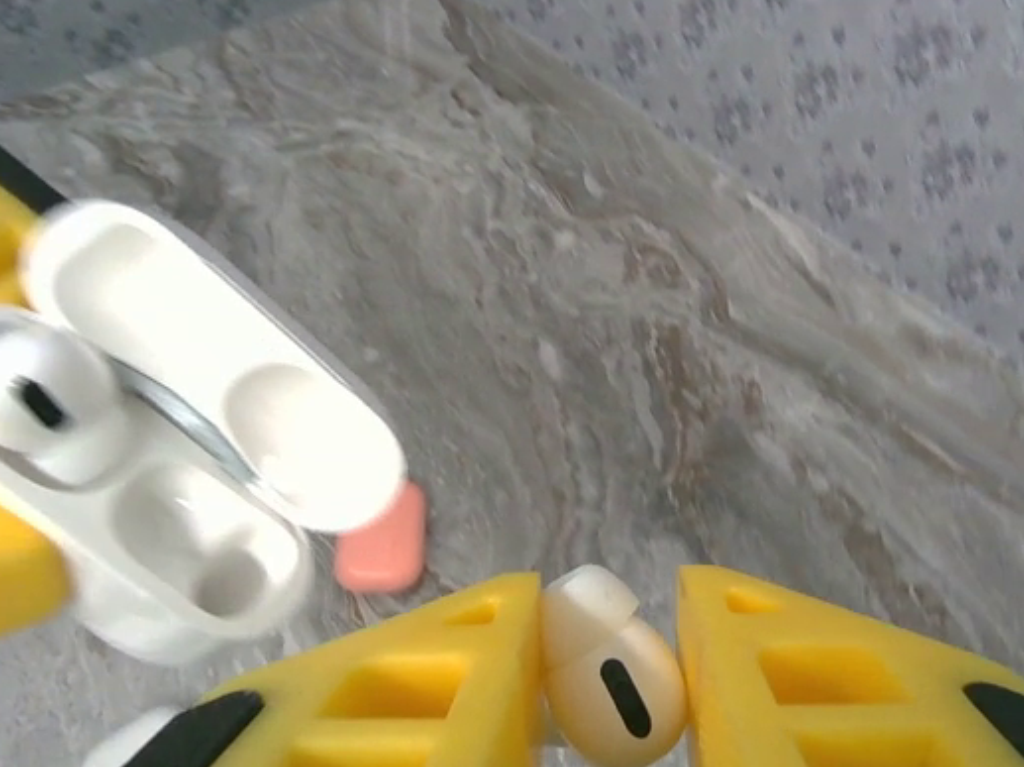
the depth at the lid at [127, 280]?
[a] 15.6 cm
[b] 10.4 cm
[b] 10.4 cm

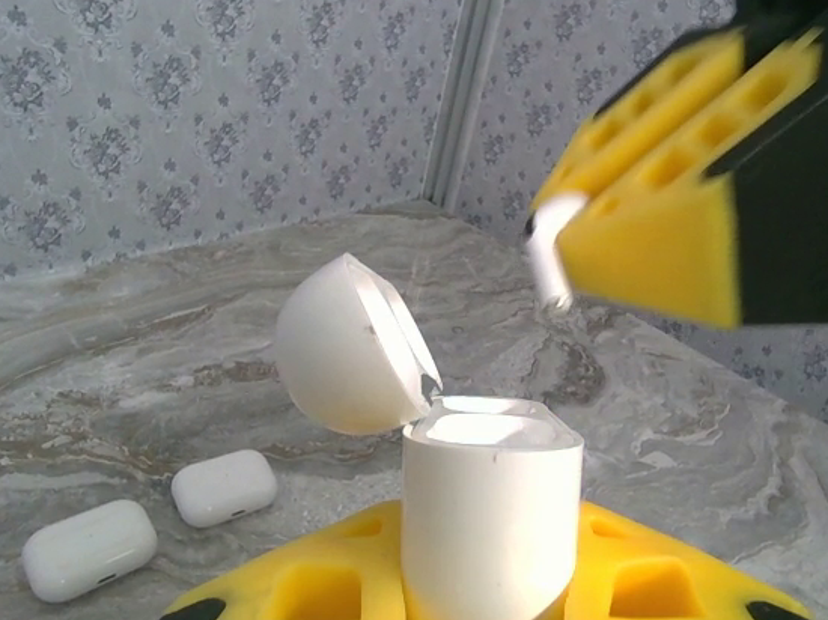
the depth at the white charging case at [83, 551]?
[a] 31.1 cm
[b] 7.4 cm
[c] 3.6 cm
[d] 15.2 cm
[a] 31.1 cm

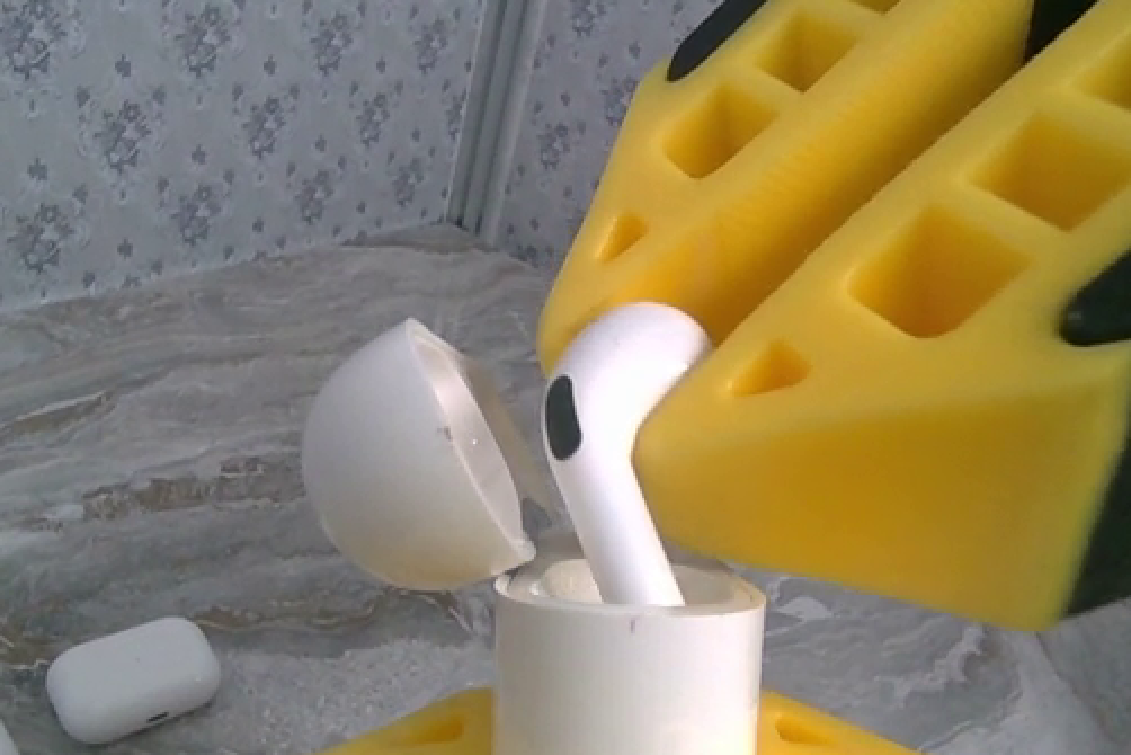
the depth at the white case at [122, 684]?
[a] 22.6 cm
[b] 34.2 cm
[b] 34.2 cm

